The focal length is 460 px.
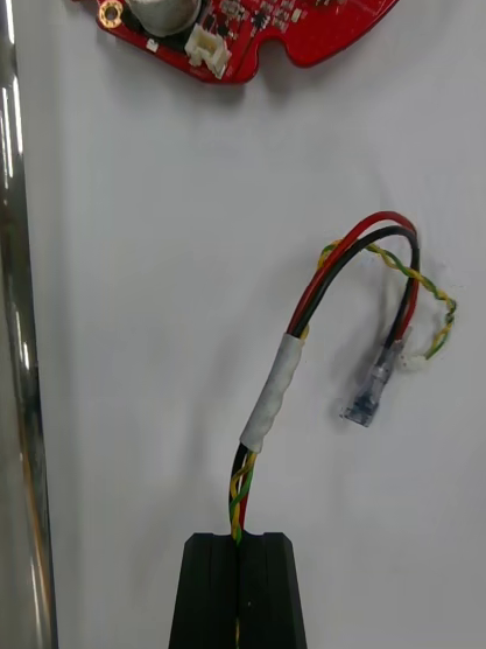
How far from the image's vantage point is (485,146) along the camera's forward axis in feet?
0.404

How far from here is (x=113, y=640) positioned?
15.1cm

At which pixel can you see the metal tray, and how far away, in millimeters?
(4, 300), 119 millimeters

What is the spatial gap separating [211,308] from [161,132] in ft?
0.157

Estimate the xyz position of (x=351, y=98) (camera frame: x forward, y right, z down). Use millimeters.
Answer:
(118, 28, -58)

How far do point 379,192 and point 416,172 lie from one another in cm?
1.1

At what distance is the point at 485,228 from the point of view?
0.128 meters

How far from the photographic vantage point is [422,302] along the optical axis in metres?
0.132

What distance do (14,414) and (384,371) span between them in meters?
0.106

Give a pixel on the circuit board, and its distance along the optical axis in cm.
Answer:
(261, 8), 10.2 cm

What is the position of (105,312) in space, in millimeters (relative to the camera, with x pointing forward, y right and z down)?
(127, -38, -3)

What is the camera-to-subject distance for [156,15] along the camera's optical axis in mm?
94

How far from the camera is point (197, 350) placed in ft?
0.429

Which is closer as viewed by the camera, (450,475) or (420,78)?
(420,78)

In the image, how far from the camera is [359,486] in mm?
144

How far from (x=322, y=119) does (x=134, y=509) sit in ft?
0.408

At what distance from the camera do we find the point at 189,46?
0.099 m

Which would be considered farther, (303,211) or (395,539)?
(395,539)
